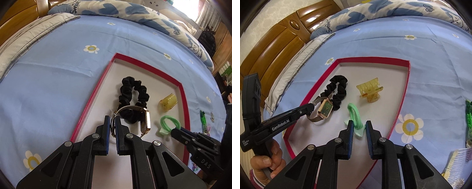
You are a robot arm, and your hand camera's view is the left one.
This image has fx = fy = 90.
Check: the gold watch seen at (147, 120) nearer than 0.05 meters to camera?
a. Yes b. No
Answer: b
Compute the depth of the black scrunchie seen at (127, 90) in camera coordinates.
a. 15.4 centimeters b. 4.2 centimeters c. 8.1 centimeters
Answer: a
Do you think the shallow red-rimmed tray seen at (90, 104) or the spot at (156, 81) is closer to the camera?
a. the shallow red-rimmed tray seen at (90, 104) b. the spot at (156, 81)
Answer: a
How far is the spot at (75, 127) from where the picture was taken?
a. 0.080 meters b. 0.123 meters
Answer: b
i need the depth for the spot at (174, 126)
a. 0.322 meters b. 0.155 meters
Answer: b
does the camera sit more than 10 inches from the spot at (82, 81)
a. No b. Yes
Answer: a
